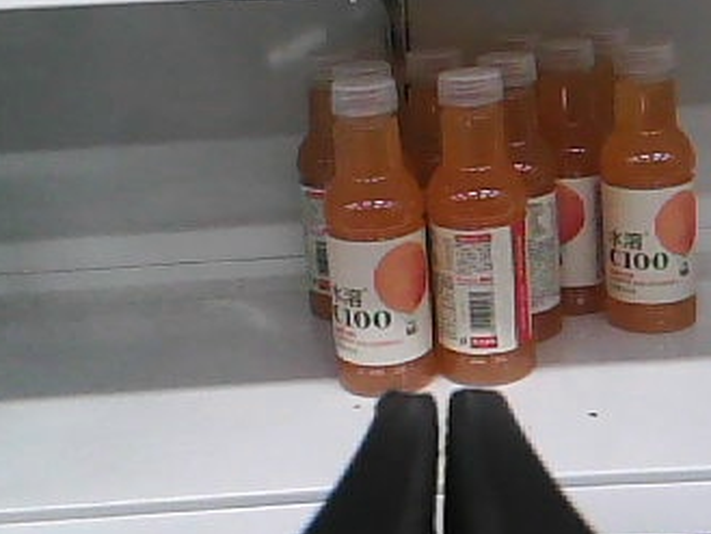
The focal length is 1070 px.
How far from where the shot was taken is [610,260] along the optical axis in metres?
0.730

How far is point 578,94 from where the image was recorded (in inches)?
28.83

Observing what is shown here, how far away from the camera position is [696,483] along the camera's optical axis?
0.557 meters

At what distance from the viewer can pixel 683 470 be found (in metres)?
0.564

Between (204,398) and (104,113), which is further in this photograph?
(104,113)

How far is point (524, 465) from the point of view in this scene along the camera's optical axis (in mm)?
99

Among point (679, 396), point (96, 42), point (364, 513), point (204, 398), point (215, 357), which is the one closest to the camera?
point (364, 513)

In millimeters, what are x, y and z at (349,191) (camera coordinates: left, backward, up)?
(4, -648, 46)

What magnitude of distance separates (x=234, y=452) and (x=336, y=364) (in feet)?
0.392

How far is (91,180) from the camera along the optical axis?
2.922 feet

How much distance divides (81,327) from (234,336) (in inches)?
5.02

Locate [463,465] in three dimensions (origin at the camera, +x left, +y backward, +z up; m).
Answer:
(-0.010, -0.099, -0.018)

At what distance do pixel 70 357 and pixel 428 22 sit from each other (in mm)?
369

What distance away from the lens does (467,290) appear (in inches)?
25.79

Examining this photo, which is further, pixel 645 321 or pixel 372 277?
pixel 645 321

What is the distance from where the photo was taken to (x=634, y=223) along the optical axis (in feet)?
2.309

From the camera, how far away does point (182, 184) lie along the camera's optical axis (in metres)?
0.886

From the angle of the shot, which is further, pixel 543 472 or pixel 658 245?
pixel 658 245

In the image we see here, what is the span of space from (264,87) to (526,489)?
785 mm

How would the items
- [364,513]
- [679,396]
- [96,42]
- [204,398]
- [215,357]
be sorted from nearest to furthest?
[364,513] < [679,396] < [204,398] < [215,357] < [96,42]

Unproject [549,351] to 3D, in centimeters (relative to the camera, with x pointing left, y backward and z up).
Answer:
(-13.0, -71.6, -5.7)

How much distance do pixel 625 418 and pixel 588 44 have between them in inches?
10.84

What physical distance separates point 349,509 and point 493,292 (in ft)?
1.870
